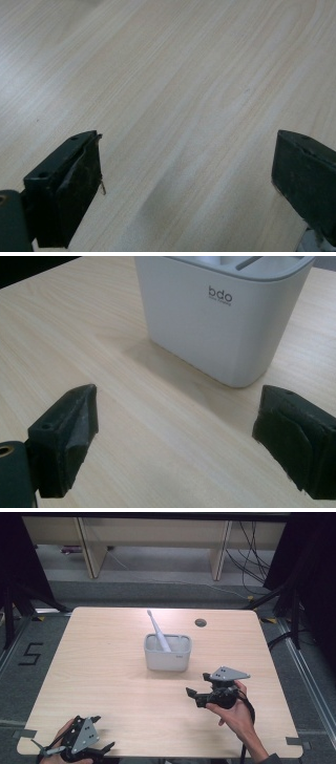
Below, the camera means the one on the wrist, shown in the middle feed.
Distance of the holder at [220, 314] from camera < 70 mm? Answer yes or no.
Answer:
No.
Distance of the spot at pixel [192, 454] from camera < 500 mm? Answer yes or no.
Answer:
Yes.
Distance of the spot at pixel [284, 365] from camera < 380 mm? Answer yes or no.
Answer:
Yes.
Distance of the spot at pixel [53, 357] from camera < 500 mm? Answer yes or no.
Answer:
Yes.
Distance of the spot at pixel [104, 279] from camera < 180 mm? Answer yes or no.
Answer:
No.
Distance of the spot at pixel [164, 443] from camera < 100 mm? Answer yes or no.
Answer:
No.
